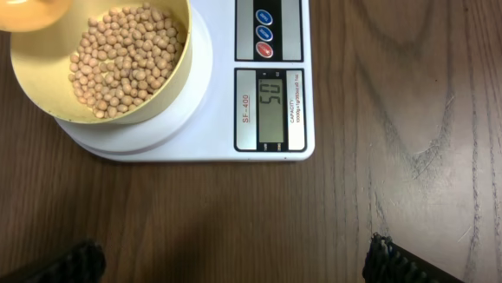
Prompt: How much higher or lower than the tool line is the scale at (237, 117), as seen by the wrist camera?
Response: 0.4 cm up in the wrist view.

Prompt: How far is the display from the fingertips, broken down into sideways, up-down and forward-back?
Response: It needs 2.8 cm to the right, 1.6 cm up and 14.5 cm forward.

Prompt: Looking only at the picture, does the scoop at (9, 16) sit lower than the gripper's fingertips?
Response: Nope.

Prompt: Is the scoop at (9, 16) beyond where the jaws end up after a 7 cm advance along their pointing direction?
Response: yep

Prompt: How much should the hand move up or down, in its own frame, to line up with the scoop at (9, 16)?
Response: The TCP, moving up or down in the end effector's frame to center on the scoop at (9, 16), needs to go 7.4 cm up.

